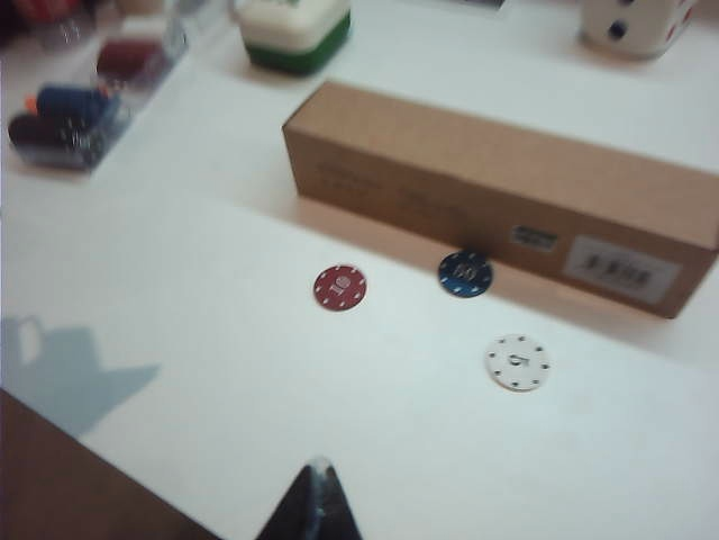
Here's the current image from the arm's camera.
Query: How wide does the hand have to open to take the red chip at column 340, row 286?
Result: Approximately 37 mm.
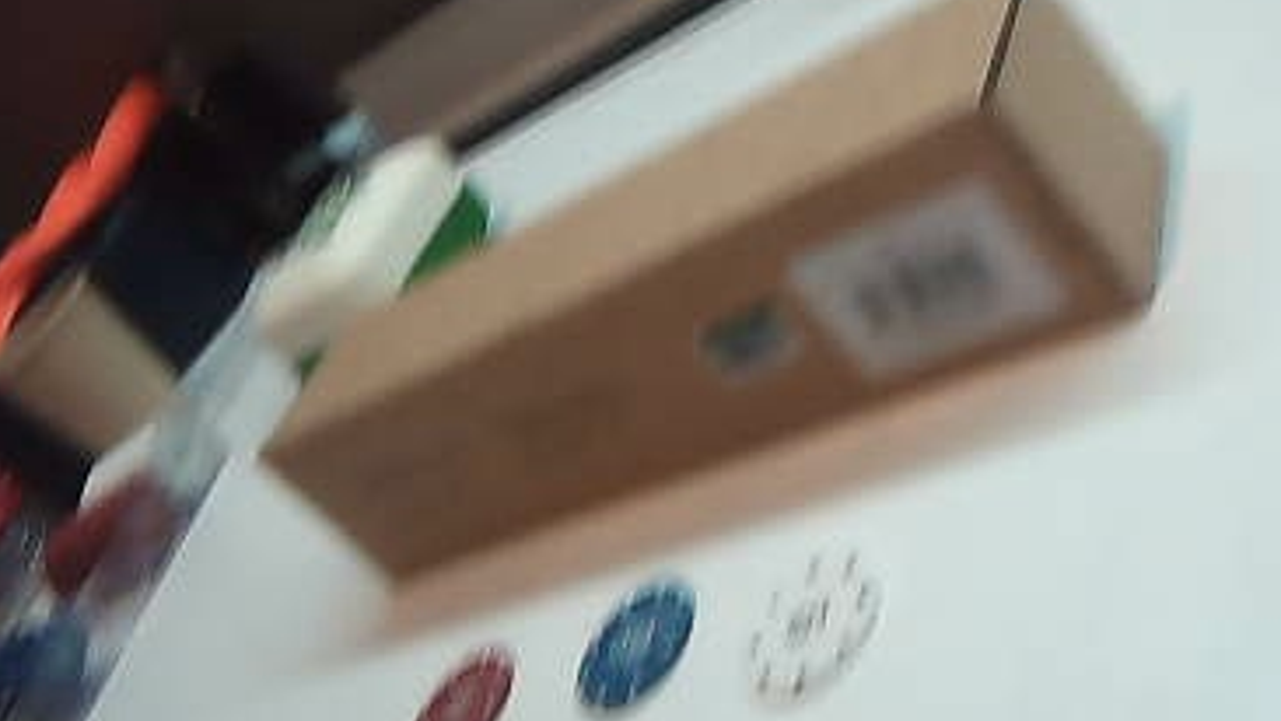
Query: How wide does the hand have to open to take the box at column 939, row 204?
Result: Approximately 88 mm.
